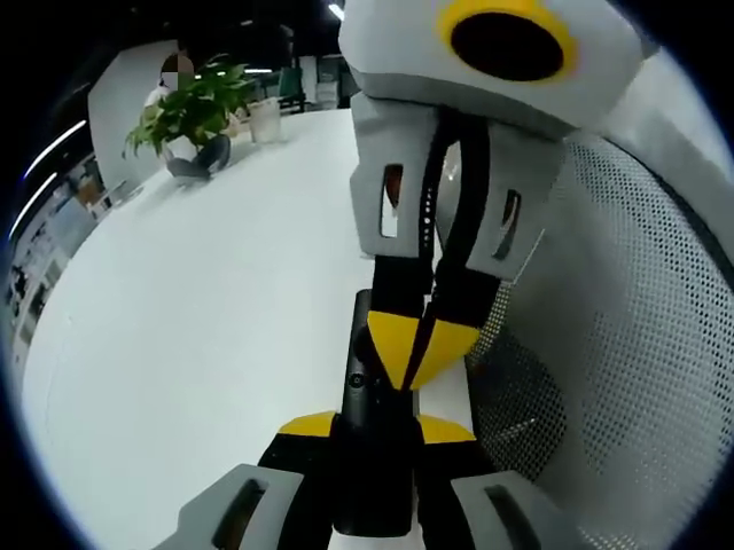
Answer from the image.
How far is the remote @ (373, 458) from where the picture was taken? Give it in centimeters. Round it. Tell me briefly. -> The estimated depth of the remote @ (373, 458) from the camera is 10 centimeters.
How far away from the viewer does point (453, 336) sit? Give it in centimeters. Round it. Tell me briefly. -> Point (453, 336) lies at roughly 11 centimeters from the camera.
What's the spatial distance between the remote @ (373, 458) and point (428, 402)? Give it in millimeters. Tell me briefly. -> Measured point to point, the remote @ (373, 458) and point (428, 402) are 57 millimeters apart.
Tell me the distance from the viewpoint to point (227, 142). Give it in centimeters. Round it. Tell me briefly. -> From where the picture was taken, point (227, 142) is about 41 centimeters away.
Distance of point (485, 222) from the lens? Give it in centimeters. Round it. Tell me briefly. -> From where the picture was taken, point (485, 222) is about 8 centimeters away.
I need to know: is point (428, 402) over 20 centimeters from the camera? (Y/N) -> N
